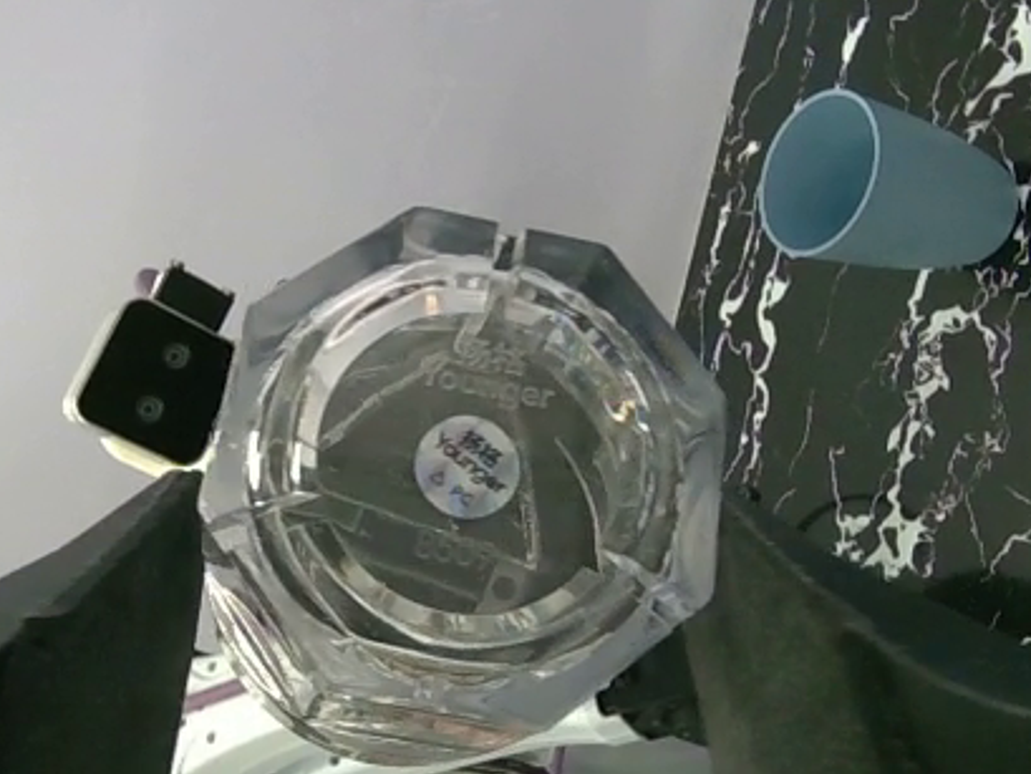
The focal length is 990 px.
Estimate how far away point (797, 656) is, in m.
0.097
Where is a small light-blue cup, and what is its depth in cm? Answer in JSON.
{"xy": [928, 190], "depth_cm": 43.8}
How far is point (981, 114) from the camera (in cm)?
50.1
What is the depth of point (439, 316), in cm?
12.8
